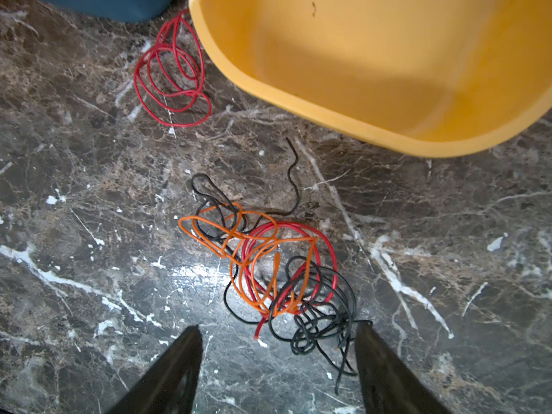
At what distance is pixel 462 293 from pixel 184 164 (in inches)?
8.73

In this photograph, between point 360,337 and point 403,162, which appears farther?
point 403,162

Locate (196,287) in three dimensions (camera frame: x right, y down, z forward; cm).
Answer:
(-6.6, 6.2, 19.3)

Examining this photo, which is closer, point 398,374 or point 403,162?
point 398,374

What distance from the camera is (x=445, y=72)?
0.469 feet

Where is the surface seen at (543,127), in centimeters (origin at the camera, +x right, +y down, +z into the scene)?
(16.7, -4.7, 14.2)

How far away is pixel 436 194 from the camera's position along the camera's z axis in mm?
156

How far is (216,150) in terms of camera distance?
17.7cm

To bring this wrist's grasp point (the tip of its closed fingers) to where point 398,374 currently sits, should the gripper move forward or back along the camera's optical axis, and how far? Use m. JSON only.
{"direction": "back", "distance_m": 0.028}

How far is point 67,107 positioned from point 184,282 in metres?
0.168

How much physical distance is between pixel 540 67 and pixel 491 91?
2.4 cm

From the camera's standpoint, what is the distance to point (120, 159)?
191 millimetres

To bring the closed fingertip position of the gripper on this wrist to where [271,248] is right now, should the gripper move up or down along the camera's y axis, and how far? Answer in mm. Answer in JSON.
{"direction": "up", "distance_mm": 20}

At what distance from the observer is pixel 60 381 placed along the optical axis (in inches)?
8.99

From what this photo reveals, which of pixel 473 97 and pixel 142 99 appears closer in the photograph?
pixel 473 97

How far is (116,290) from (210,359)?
101mm

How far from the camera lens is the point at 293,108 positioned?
101 mm

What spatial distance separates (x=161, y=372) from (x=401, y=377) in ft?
0.228

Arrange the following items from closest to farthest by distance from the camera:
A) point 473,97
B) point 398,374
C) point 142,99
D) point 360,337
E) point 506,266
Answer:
point 398,374 → point 360,337 → point 473,97 → point 506,266 → point 142,99

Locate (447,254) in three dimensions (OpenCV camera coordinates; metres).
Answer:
(0.119, 0.031, 0.159)

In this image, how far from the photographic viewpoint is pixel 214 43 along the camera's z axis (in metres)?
0.103

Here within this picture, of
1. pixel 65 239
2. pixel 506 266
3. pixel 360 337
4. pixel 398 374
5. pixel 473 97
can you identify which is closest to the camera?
pixel 398 374

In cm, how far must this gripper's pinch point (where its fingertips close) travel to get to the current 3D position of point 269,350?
11.1

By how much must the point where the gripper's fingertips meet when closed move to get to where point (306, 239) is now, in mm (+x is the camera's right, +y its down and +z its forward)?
(23, -27, 78)

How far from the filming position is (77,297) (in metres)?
0.214

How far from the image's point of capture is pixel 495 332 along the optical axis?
15.9 centimetres

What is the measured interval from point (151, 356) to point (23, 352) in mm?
141
